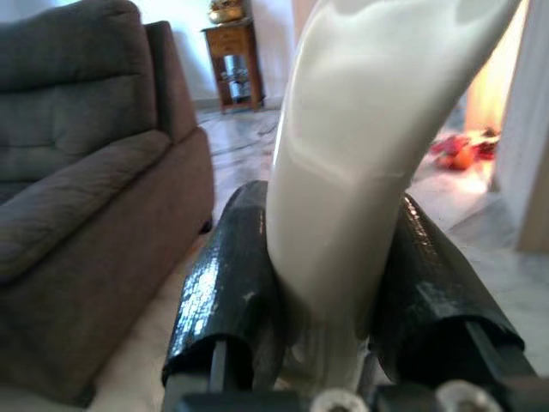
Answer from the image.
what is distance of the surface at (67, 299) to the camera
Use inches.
32.7 inches, roughly.
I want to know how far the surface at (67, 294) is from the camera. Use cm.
About 82.9 centimeters.
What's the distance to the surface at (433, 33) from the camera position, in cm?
Depth: 7.1 centimeters.
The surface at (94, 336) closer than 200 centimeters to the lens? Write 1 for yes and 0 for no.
1
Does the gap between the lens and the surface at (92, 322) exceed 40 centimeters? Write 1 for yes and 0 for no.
1
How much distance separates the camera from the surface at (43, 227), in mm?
Roughly 804 millimeters from the viewpoint.
